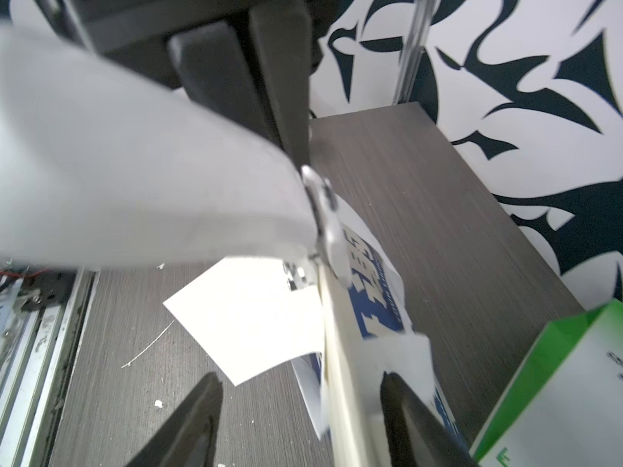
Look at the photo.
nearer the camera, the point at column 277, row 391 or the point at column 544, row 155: the point at column 277, row 391
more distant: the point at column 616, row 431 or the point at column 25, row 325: the point at column 25, row 325
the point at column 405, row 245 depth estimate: 0.432 m
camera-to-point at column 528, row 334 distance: 0.352 m
